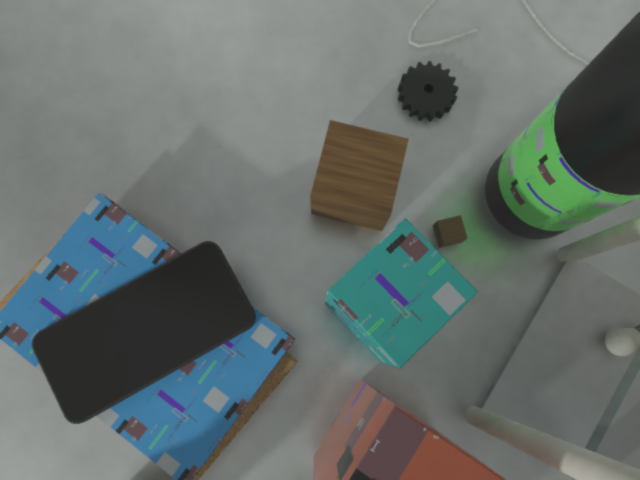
Question: Which is farther away in this picture, the gear at pixel [432, 83] or the phone at pixel [142, 332]?
A: the phone
B: the gear
Answer: B: the gear

Question: Need the farther of the cube at pixel [357, 175] and the box at pixel [399, 295] from the camera.
A: the box
B: the cube
Answer: B: the cube

Question: Between point [308, 146] and point [100, 410], which is at greater depth?
A: point [308, 146]
B: point [100, 410]
Answer: A: point [308, 146]

Question: Is point [26, 342] more in the foreground than point [412, 87]?
A: Yes
B: No
Answer: A: Yes

Question: Seen from the camera, which is farther off, point [362, 403] or point [433, 417]?
A: point [433, 417]
B: point [362, 403]
Answer: A: point [433, 417]

